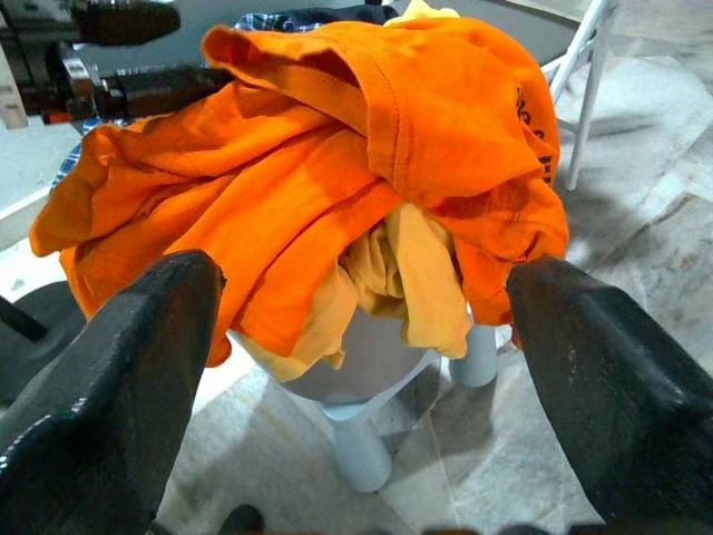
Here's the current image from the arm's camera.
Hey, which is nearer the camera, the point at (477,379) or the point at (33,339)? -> The point at (477,379)
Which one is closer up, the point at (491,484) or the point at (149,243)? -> The point at (149,243)
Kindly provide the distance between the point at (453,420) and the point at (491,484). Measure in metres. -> 0.114 m
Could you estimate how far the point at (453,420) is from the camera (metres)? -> 0.786 m
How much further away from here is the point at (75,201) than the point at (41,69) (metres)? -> 0.055 m
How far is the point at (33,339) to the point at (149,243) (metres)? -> 0.903 m
